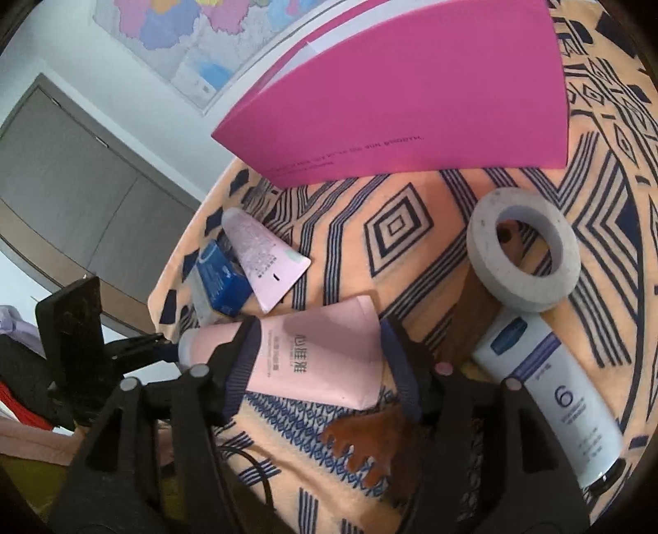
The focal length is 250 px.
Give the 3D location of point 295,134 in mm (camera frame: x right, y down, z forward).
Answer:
(-18, -97, 181)

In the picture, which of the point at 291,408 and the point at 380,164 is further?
the point at 380,164

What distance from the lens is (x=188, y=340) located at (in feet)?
0.524

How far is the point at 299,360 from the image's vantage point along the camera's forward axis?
12.4 cm

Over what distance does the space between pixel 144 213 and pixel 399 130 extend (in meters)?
1.458

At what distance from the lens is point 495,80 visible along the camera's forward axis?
7.3cm

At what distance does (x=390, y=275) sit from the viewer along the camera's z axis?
14.0 cm

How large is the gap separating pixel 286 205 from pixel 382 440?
0.229 metres

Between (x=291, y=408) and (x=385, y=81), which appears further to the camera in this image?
(x=291, y=408)

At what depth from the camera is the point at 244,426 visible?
0.145 metres

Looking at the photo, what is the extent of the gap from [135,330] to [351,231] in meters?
1.534

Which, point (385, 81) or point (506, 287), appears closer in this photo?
point (506, 287)

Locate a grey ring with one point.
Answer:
[522,258]

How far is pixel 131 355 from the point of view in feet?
0.590

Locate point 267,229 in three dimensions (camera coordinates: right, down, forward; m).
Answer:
(-0.048, -0.026, 0.228)

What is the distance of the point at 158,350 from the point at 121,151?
1.413 m

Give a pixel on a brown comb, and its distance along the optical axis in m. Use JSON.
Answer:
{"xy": [366, 448], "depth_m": 0.085}

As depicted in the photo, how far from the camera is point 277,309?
18.7 centimetres

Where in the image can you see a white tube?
[555, 390]

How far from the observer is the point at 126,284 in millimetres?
1111
